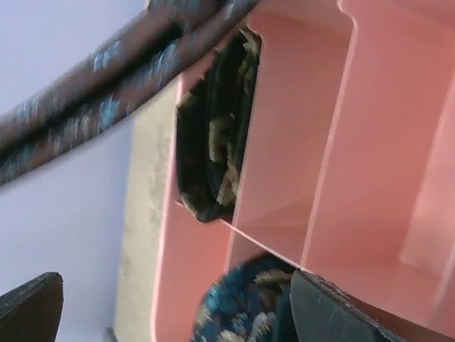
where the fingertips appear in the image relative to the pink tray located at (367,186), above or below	below
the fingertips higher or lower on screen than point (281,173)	lower
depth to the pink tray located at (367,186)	16.8 cm
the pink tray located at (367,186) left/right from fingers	8.1 cm to the right
